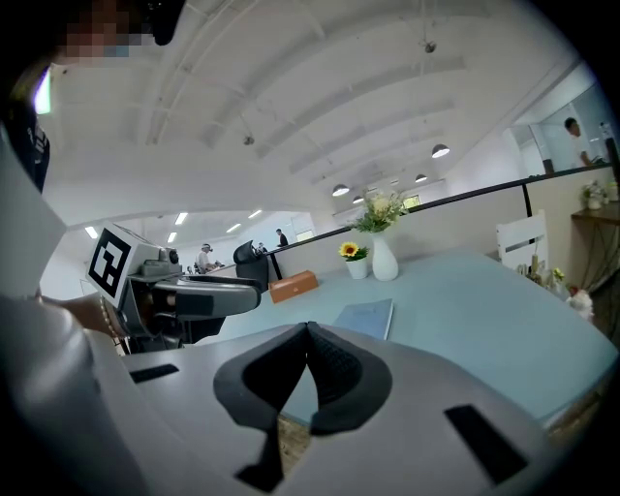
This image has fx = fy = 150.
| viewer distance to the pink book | Not found. |
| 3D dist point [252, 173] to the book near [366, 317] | 3.92 m. |
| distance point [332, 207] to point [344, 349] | 6.53 m. |
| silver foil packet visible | No. |
